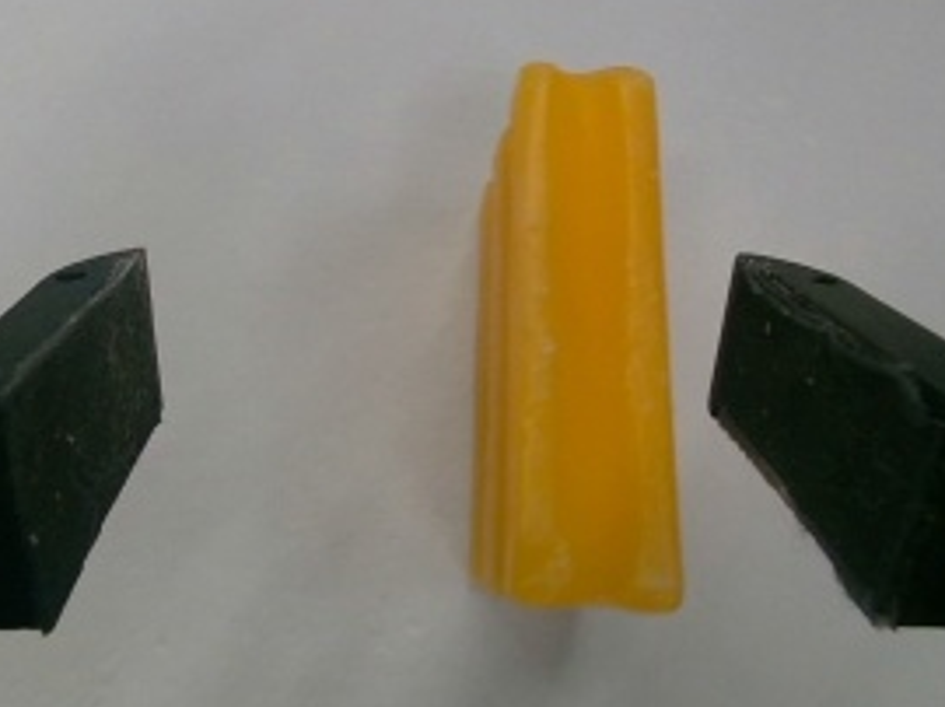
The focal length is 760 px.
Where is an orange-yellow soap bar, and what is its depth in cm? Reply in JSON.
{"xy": [575, 547], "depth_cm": 12.8}
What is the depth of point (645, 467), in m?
0.132
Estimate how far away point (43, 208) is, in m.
0.223
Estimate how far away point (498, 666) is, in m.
0.186
